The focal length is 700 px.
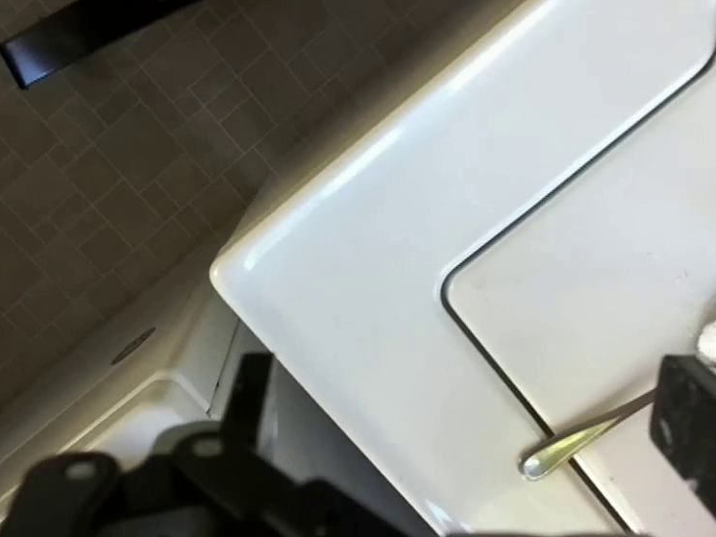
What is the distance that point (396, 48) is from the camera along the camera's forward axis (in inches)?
49.64

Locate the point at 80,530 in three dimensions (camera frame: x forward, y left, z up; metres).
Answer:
(0.091, 0.037, -0.035)

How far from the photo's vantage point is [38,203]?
49.44 inches

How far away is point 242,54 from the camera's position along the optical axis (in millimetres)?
1235

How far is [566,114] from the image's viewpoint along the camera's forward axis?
355 mm

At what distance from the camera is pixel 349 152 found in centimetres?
35.7

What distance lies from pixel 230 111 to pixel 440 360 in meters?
0.972

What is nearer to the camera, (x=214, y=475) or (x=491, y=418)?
(x=214, y=475)

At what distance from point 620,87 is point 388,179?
0.121 m

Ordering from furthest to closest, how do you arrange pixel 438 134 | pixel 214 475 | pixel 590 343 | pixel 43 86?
1. pixel 43 86
2. pixel 590 343
3. pixel 438 134
4. pixel 214 475

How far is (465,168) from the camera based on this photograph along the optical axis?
358 mm

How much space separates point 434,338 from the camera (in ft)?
1.236

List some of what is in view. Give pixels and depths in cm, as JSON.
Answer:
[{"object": "spoon", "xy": [565, 447], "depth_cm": 39.2}]

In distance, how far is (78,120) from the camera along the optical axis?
1.232 m

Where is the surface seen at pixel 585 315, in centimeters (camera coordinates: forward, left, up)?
(37.6, -12.0, -2.5)

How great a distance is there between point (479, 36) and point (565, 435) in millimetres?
217

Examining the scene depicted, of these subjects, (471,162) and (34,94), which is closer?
(471,162)

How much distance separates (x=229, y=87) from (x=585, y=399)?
3.299 ft
